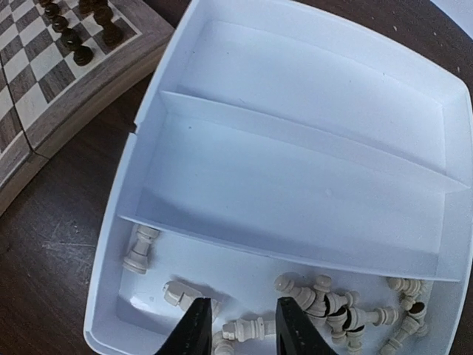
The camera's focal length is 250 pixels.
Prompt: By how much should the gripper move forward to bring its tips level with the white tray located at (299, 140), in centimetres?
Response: 10.3 centimetres

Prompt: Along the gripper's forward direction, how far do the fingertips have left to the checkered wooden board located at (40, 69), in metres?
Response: 0.112 metres

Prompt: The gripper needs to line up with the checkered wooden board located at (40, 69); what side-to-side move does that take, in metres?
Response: 0.171 metres to the left

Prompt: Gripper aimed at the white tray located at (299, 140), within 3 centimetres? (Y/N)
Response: N

